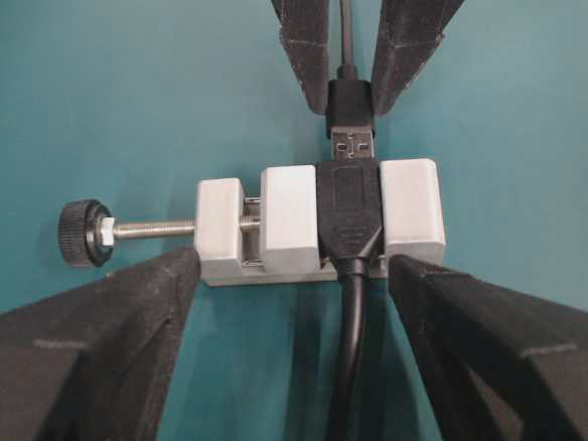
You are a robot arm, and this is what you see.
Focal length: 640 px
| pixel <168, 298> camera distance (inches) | 5.6 |
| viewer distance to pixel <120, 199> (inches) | 7.7 |
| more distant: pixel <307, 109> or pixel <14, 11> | pixel <14, 11> |
